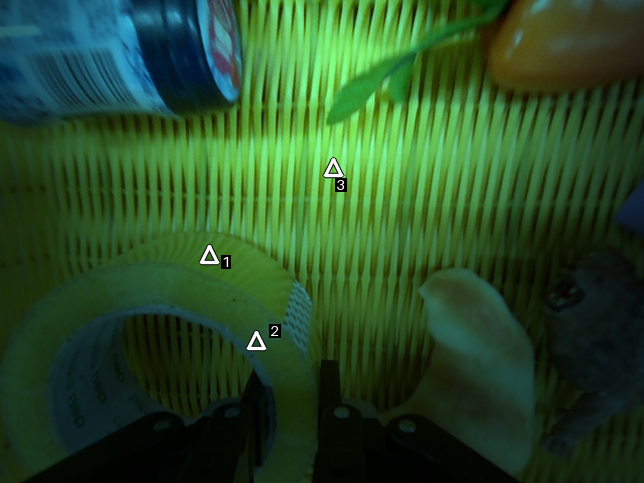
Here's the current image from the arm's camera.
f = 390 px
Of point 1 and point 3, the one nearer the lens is point 1.
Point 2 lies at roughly 5 inches from the camera.
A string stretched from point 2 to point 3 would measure 3 inches.
